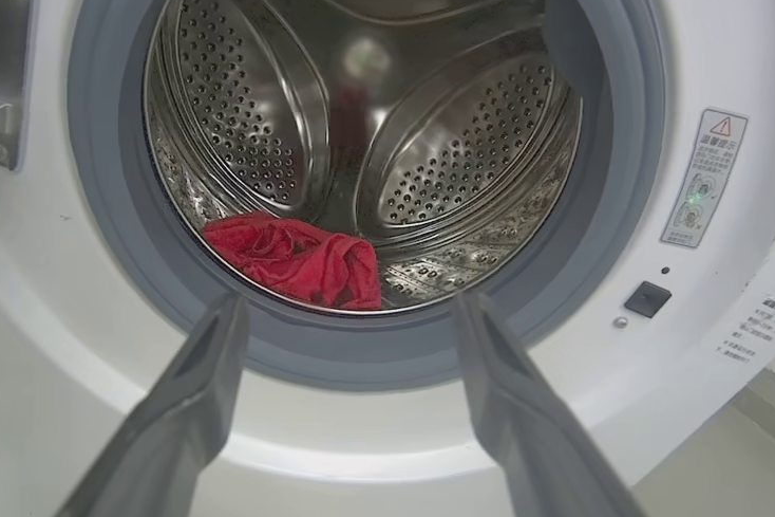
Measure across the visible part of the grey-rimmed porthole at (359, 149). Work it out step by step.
Actual size ≈ 34.3 cm
Edge pixels: (74, 149), (660, 149)
Size in pixels = 660 − 74 = 586 px
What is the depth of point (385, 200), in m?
0.75
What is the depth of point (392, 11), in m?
0.61
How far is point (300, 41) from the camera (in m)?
0.63
